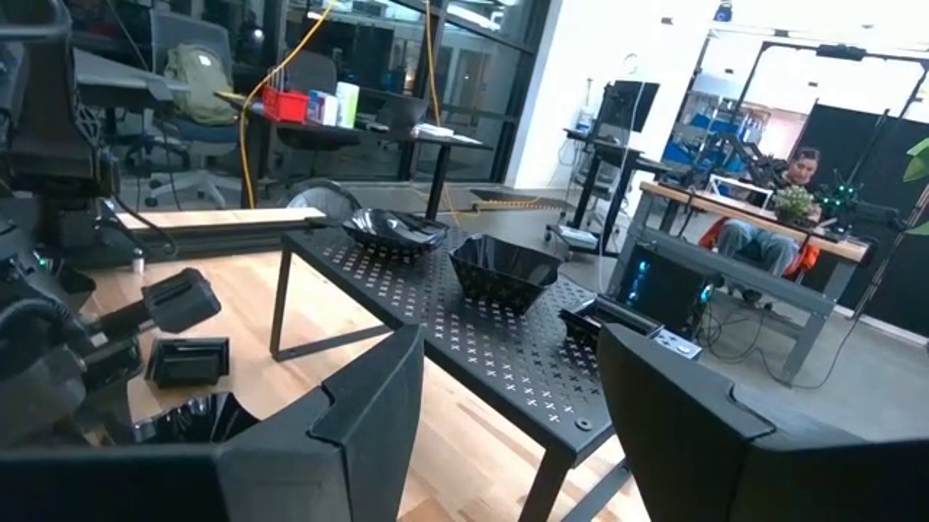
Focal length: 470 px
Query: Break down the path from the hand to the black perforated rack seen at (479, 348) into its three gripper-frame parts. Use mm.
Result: 7 mm to the left / 110 mm down / 179 mm forward
